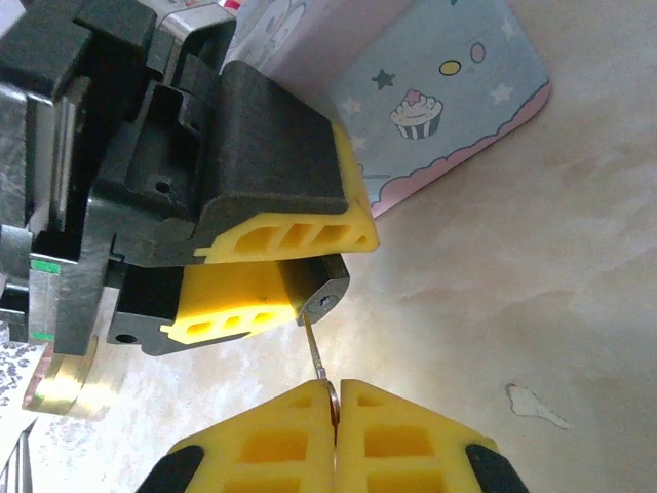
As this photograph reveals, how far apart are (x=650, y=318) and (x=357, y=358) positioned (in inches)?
3.60

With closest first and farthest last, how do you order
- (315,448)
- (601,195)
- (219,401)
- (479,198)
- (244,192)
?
(315,448), (244,192), (601,195), (479,198), (219,401)

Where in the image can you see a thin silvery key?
(316, 354)

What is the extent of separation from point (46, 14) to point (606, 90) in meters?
0.142

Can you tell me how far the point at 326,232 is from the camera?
0.114 metres

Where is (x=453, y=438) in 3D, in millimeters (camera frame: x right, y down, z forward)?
(20, 31, 66)

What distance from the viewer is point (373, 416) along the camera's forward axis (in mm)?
73

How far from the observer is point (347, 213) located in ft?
0.355

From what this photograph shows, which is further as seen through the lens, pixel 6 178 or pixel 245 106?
pixel 245 106

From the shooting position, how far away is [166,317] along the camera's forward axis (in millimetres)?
115

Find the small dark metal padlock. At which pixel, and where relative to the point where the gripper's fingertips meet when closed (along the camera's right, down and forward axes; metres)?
(331, 279), offset (0.000, -0.027, 0.029)

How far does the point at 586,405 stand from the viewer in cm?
9.2

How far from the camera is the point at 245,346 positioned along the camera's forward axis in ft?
0.715

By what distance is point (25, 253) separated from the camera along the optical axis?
0.090 metres

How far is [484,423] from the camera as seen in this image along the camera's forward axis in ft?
0.354

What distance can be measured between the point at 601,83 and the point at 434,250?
0.237ft

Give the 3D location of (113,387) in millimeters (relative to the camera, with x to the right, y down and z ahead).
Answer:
(-197, 125, 366)

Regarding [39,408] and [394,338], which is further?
[39,408]
